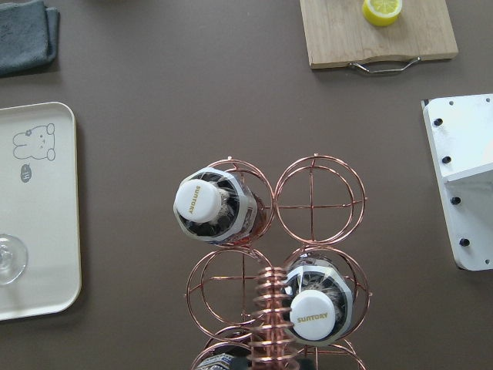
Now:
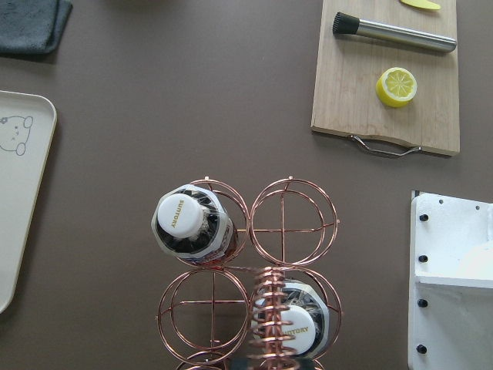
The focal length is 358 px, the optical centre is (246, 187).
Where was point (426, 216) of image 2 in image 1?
[440, 120]
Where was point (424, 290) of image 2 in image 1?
[454, 189]
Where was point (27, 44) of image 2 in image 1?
[29, 58]
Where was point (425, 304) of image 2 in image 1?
[458, 201]
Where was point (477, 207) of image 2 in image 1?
[487, 100]
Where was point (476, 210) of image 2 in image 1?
[487, 102]
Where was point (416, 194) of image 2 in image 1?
[426, 103]
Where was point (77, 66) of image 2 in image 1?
[79, 67]
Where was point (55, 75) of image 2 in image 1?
[62, 80]
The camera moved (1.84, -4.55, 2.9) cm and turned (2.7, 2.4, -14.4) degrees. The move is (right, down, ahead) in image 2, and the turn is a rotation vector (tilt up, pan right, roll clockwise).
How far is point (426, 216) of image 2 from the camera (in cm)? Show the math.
Same point in image 1: (440, 120)
Lens distortion: small
Corrected for the turn = (440, 120) rotated by (-2.7, -2.4, 14.4) degrees = (428, 185)
Parallax in y = 185 - 216 = -31 px
Pixels from centre = 185 - 187 = -2 px
Depth = (focal length · move down - pixels from centre · move ahead) / parallax = (358 · (-4.55) - (-2) · 2.9) / (-31) = (-1628.9 - (-5.8)) / (-31) = -1623.1 / (-31) = 52.4 cm
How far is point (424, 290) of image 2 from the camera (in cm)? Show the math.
Same point in image 1: (454, 189)
Lens distortion: small
Corrected for the turn = (454, 189) rotated by (-2.7, -2.4, 14.4) degrees = (427, 254)
Parallax in y = 254 - 290 = -36 px
Pixels from centre = 254 - 187 = 67 px
Depth = (focal length · move down - pixels from centre · move ahead) / parallax = (358 · (-4.55) - 67 · 2.9) / (-36) = (-1628.9 - 194.3) / (-36) = -1823.2 / (-36) = 50.6 cm
